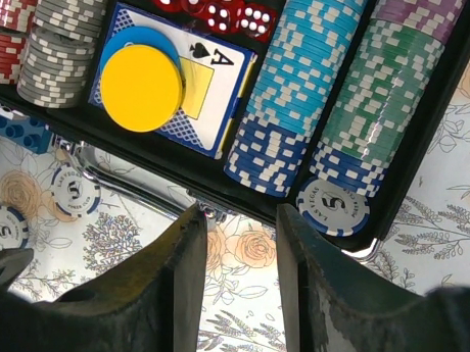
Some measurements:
The yellow disc at (141, 78) has a width of 50 millimetres.
As far as I can tell, the blue disc at (138, 35) is 256 millimetres from the camera.
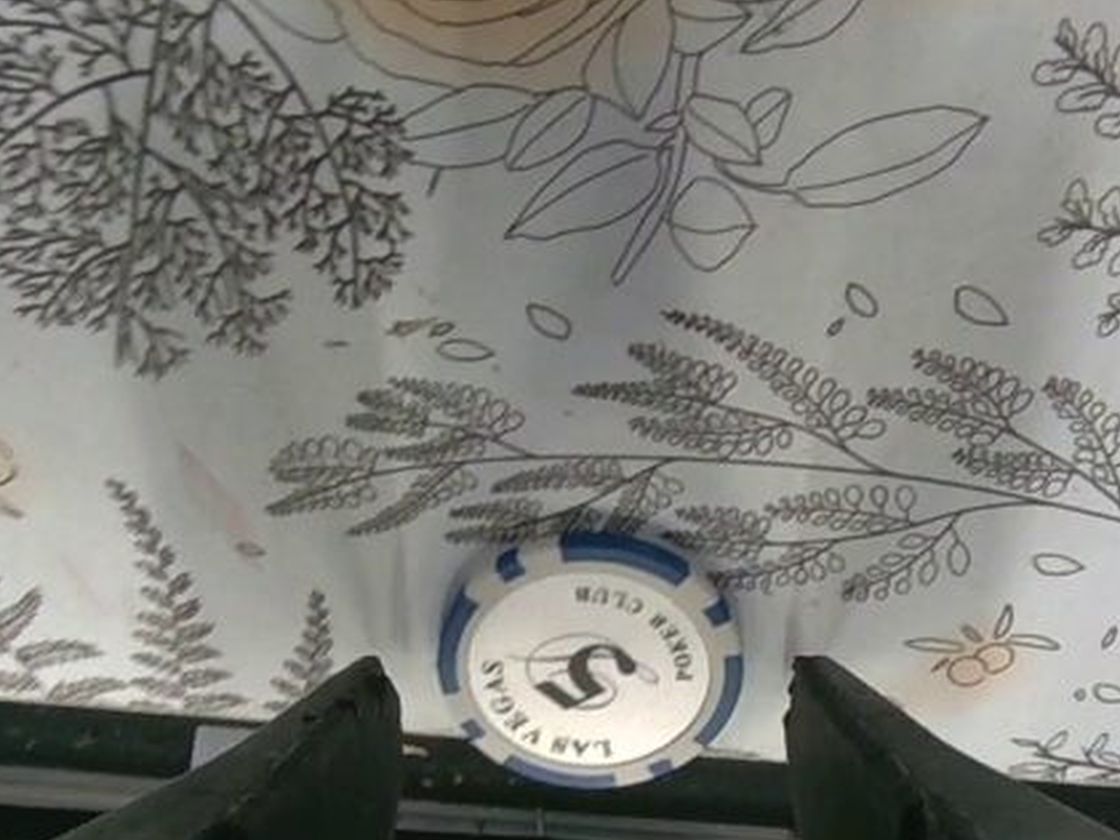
The white-and-blue poker chip at (593, 665) has a width of 40 millimetres.
As far as I can tell, the white-and-blue poker chip at (593, 665) is 154 millimetres from the camera.
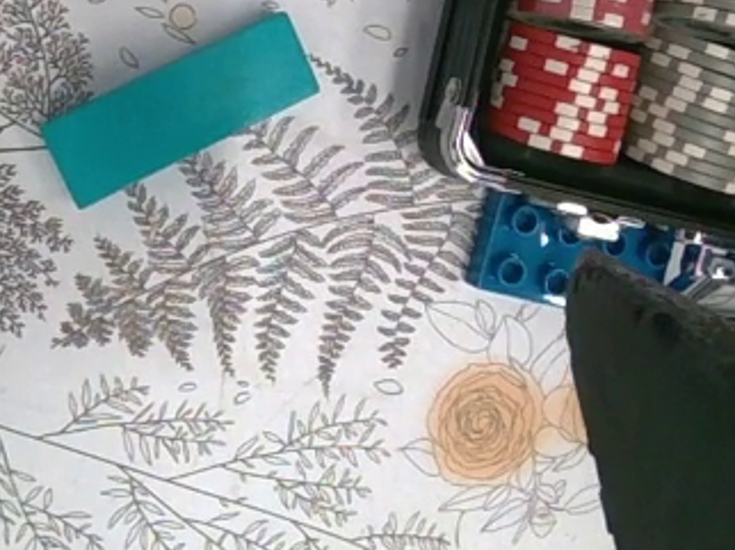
The teal block at (229, 85) has a width of 24 millimetres.
As far as I can tell, the teal block at (229, 85) is 272 millimetres from the camera.
